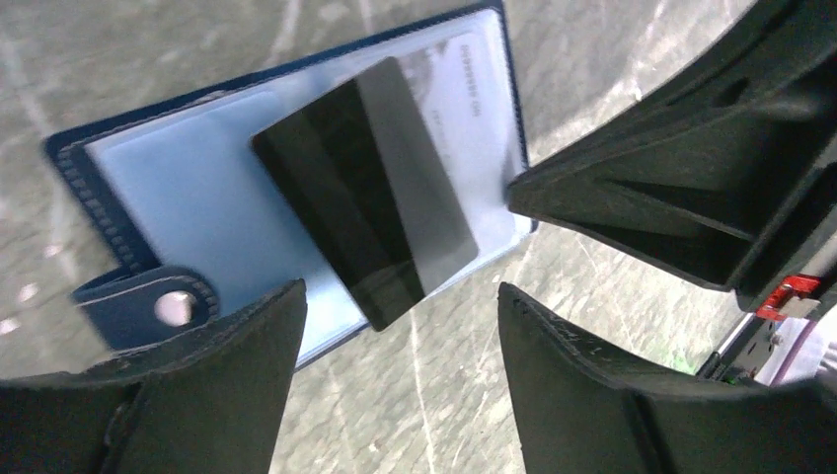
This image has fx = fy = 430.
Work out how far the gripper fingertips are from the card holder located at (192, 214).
6.9 cm.
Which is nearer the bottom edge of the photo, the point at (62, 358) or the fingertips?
The point at (62, 358).
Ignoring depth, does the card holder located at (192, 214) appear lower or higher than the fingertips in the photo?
Higher.
